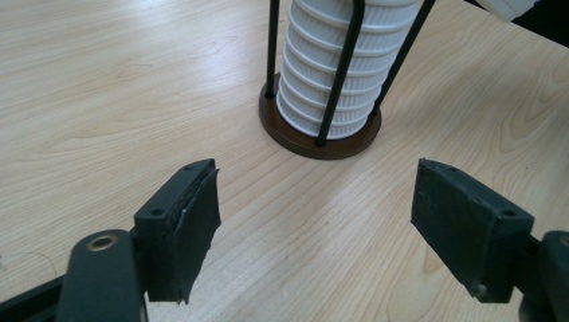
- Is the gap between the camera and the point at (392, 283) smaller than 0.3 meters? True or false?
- true
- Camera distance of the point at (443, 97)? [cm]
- about 30.5 centimeters
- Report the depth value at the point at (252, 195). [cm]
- about 20.3 centimeters
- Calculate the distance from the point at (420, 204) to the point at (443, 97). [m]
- about 0.270 meters
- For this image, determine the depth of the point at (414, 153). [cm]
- about 24.8 centimeters
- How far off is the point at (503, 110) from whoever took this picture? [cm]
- about 30.4 centimeters
